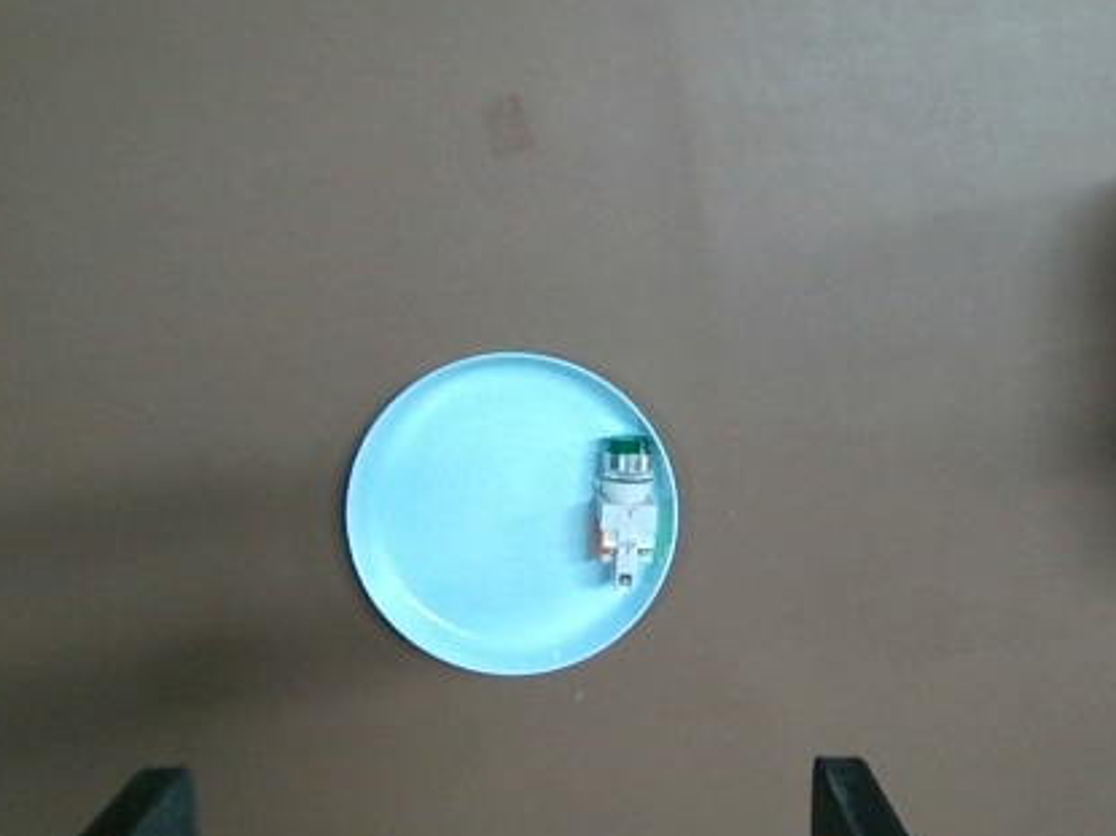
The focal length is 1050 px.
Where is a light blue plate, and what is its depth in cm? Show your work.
Pixel: (474, 474)
Edge pixels: (348, 513), (676, 513)
Apparent span = 676 - 348 = 328 px
True span ≈ 18.3 cm
Depth = focal length × true span / apparent span = 1050 × 18.3 / 328 = 58.6 cm
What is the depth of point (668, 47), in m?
0.563
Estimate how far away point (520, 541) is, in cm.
59.5
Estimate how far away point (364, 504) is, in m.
0.583
